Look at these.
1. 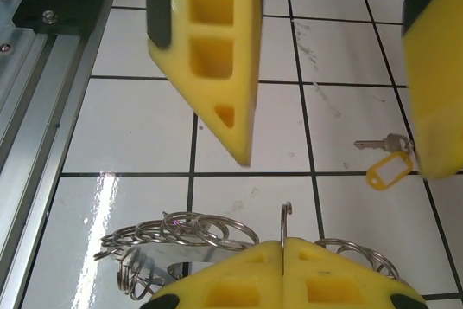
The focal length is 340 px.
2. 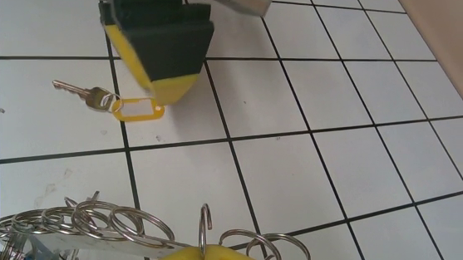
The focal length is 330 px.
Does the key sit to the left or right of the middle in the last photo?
Left
